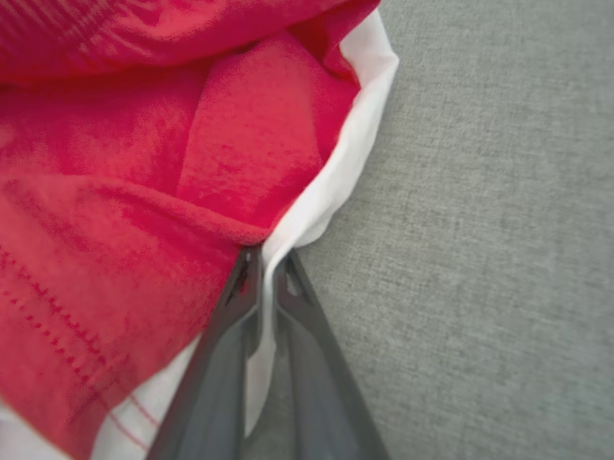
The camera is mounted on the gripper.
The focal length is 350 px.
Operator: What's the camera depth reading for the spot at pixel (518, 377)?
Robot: Approx. 91 millimetres
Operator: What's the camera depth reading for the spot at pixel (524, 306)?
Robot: Approx. 99 millimetres
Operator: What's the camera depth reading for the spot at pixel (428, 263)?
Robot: Approx. 108 millimetres
